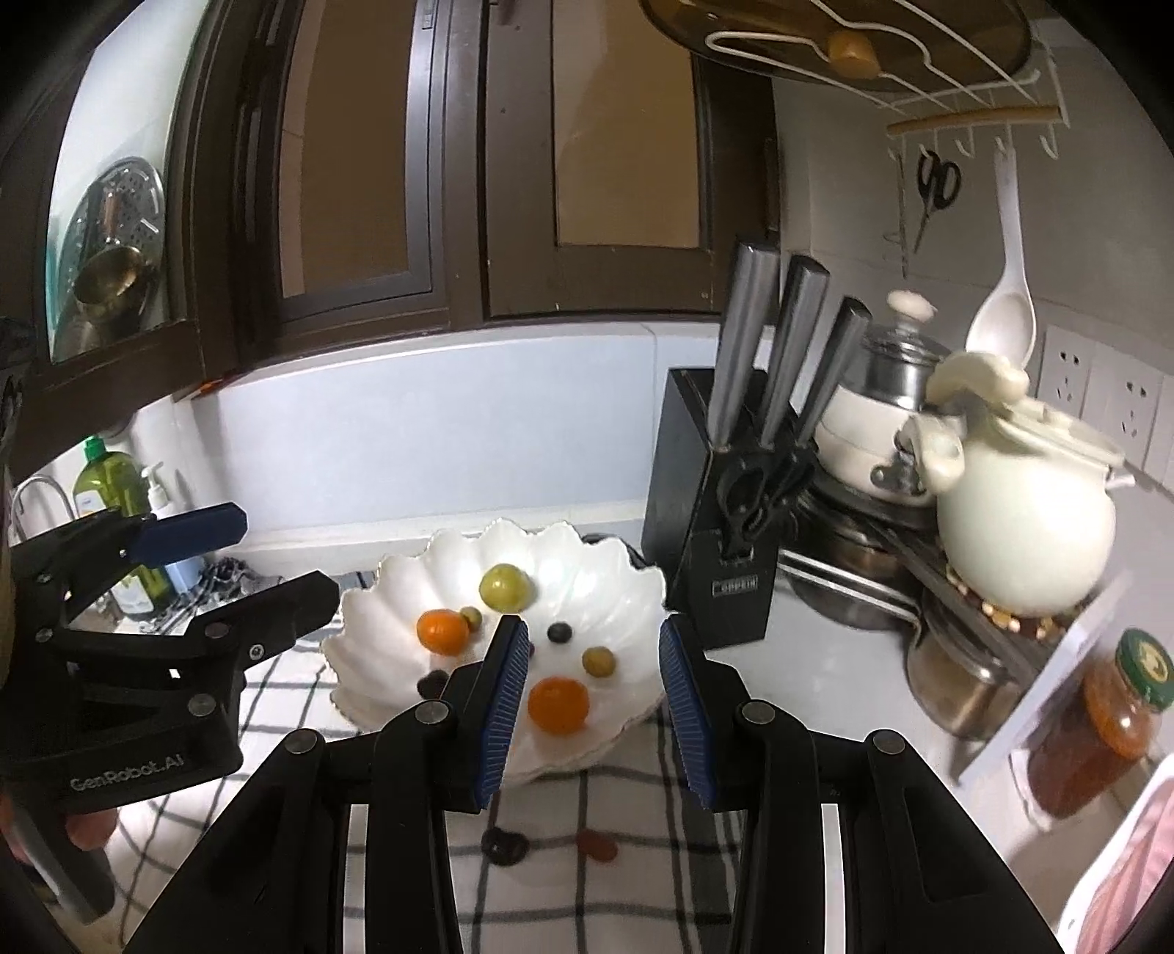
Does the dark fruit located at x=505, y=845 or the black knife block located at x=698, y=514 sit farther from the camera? The black knife block.
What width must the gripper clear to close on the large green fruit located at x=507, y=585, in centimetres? 5.1 centimetres.
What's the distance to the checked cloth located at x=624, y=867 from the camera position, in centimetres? 21.4 centimetres.
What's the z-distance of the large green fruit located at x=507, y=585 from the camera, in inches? 16.0 inches.
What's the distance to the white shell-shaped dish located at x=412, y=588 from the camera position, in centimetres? 40.7 centimetres.
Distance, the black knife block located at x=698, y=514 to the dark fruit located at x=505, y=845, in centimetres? 26.2 centimetres.
